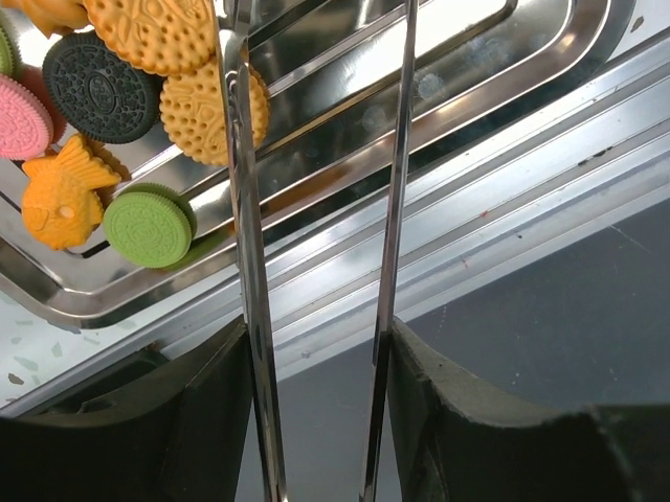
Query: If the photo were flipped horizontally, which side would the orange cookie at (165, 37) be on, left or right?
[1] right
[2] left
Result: [1]
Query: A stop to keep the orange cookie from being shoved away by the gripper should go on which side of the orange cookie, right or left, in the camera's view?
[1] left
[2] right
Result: [1]
